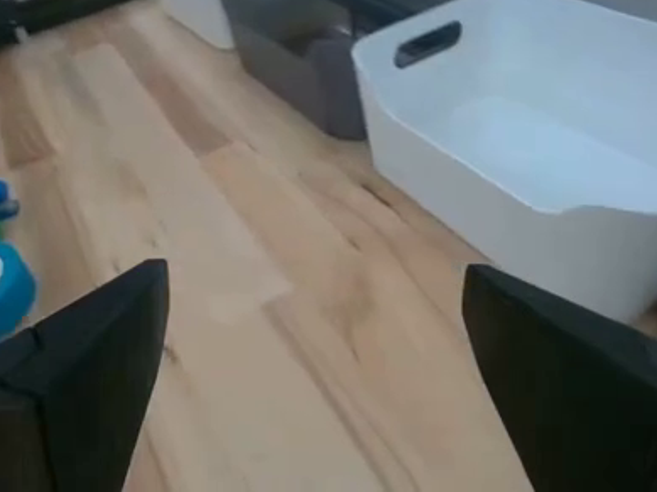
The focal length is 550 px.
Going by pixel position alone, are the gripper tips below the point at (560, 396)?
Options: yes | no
no
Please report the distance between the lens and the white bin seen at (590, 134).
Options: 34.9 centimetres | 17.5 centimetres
34.9 centimetres
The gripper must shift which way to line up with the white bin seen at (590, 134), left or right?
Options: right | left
right
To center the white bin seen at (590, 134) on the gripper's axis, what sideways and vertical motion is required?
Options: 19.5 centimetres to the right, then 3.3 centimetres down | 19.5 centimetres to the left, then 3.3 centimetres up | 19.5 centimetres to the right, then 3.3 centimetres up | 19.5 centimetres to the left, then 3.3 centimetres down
19.5 centimetres to the right, then 3.3 centimetres down
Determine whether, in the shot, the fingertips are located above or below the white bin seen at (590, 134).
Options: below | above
below
